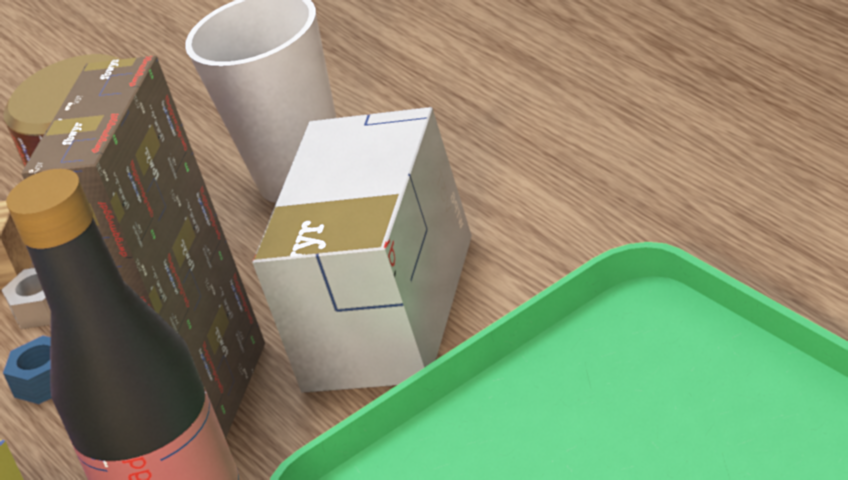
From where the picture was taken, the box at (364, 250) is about 110.7 cm away.
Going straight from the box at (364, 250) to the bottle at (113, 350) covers 18.9 cm.
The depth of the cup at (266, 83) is 126.0 cm.
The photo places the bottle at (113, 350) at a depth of 95.0 cm.
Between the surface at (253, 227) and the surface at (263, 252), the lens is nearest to the surface at (263, 252).
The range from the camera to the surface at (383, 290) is 111.9 cm.
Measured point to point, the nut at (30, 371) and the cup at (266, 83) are 19.7 cm apart.
